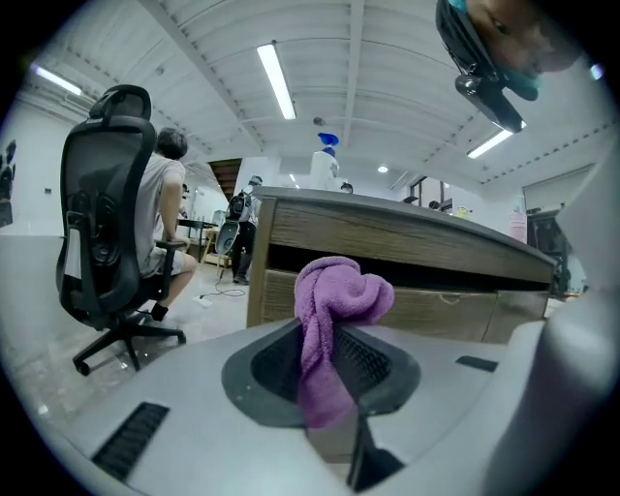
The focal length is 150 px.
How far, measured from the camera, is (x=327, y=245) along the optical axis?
0.518 ft

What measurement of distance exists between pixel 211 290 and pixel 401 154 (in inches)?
159.53

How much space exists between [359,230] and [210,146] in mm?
4497

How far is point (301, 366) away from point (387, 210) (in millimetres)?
169

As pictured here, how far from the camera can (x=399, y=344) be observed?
0.056m

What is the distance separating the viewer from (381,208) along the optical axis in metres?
0.151

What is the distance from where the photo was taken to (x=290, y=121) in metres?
2.153

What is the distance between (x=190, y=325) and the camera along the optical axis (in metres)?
0.785

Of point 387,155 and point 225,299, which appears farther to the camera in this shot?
point 387,155

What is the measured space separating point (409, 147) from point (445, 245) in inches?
132.50

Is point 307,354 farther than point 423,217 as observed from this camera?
No

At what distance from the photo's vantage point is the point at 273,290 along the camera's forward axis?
0.531ft

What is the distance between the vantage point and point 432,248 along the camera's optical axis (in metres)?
0.147

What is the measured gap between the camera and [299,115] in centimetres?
199.8

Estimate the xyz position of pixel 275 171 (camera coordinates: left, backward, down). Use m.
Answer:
(0.786, -2.914, -1.634)

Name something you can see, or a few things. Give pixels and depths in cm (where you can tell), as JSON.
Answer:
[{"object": "black office chair", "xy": [102, 223]}, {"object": "purple cloth", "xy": [334, 310], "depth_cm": 9.2}, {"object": "seated person", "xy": [166, 184]}]

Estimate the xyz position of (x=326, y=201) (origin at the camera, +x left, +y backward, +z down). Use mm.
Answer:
(-16, -156, -51)

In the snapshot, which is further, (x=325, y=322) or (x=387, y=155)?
(x=387, y=155)
